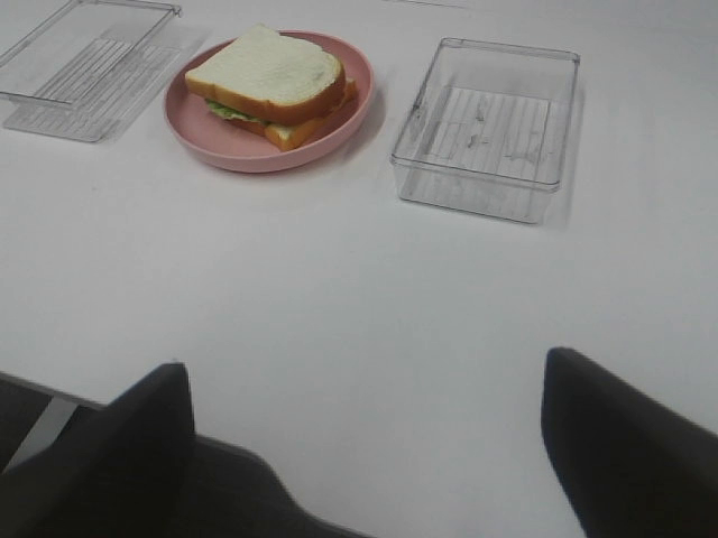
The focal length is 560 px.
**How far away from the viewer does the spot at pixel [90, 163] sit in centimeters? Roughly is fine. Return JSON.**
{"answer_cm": 54}

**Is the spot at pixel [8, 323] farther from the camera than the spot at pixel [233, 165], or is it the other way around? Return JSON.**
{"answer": "spot at pixel [233, 165]"}

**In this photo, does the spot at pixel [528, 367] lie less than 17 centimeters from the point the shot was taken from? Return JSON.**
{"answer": false}

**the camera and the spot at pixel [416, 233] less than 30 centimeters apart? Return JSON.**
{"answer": false}

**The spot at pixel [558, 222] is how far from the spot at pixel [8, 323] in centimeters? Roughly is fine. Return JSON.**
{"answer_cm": 44}

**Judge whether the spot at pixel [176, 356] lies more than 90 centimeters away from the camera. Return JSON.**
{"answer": false}

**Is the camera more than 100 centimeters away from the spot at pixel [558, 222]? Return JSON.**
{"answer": false}

